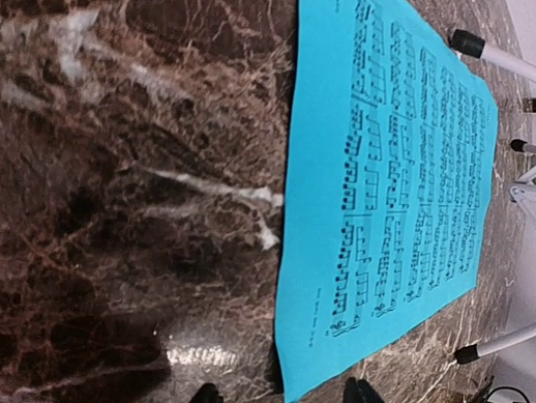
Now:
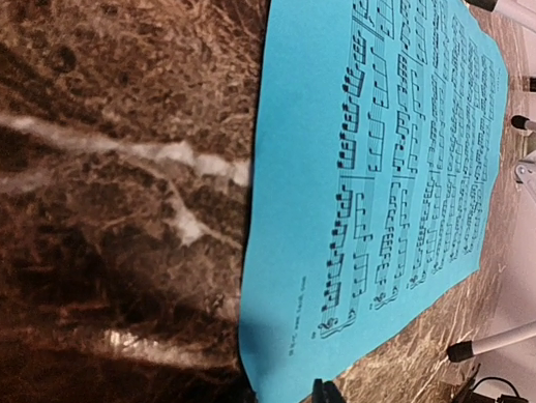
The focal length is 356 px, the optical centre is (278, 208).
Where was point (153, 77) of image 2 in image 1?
[249, 149]
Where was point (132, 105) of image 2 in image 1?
[239, 166]
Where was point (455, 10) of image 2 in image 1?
[445, 62]
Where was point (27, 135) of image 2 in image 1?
[185, 184]
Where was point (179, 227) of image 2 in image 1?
[262, 238]
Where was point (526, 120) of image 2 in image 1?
[524, 143]
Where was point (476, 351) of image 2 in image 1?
[481, 353]
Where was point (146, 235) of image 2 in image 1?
[245, 243]
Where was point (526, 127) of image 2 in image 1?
[524, 150]
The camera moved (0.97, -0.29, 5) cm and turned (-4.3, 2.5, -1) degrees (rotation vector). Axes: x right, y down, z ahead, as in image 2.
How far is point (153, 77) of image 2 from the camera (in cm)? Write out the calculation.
Same point in image 1: (249, 149)
Lens distortion: too large to triangulate
Depth ~ 6.1 cm
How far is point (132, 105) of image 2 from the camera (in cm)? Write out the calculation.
Same point in image 1: (239, 166)
Lens distortion: too large to triangulate
Depth ~ 5.9 cm
